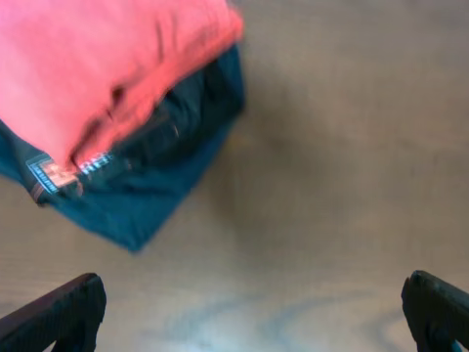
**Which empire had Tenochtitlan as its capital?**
The Aztec Empire

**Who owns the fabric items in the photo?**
The photo can't show who owns them.

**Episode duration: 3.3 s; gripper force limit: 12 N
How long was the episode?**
3.3 s

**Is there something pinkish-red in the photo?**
Yes, there is.

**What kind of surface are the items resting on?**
They are resting on a brown surface with a wood grain.

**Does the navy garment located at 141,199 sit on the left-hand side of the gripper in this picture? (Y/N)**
Y.

